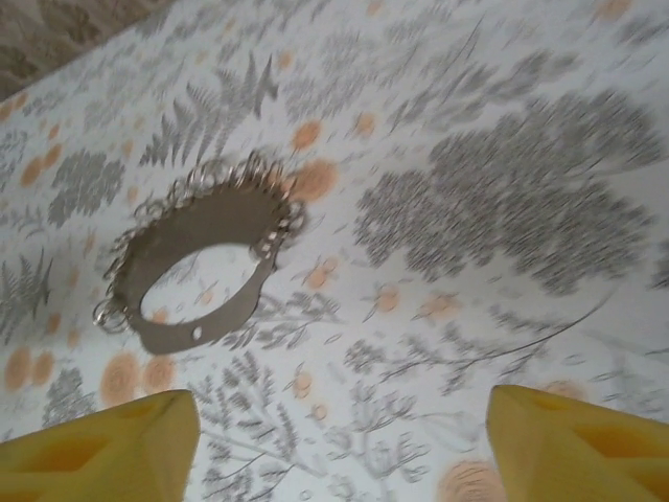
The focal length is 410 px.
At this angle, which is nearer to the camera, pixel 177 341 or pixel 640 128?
pixel 640 128

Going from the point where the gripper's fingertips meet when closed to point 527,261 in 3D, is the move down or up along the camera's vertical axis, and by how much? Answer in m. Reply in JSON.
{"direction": "up", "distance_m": 0.030}

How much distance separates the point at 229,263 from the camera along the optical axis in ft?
0.939

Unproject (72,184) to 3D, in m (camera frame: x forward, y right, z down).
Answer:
(0.424, -0.278, -0.069)

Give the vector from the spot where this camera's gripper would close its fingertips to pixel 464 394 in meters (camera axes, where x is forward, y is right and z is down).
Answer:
(0.098, 0.059, 0.032)

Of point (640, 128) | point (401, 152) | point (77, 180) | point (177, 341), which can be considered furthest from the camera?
point (77, 180)

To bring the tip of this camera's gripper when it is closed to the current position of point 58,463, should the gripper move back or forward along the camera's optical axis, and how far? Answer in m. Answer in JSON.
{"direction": "back", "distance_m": 0.024}

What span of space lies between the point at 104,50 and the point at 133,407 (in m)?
0.543

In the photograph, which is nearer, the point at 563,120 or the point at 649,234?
the point at 649,234

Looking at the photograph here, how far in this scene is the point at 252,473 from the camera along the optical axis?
229mm

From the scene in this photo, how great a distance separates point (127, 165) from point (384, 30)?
0.264 m

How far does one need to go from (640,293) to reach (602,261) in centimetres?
1.9

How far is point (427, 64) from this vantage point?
0.849 feet

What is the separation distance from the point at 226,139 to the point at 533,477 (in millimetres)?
313

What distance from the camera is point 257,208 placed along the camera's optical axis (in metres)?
0.288

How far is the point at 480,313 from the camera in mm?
199

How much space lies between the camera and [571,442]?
6.5 cm

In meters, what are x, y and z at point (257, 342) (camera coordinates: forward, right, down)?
(0.255, -0.050, 0.057)

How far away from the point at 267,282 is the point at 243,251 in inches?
1.33

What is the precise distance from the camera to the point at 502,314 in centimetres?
19.4

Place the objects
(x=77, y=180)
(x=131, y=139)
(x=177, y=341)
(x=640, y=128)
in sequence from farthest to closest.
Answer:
(x=77, y=180)
(x=131, y=139)
(x=177, y=341)
(x=640, y=128)

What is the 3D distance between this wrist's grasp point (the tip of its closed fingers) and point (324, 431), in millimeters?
138

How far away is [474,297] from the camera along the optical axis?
0.664 feet

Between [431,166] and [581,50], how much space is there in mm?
98

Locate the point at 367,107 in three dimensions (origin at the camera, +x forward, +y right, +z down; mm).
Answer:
(271, 20, -95)

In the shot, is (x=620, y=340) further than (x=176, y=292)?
No

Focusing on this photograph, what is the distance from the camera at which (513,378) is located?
0.184 metres
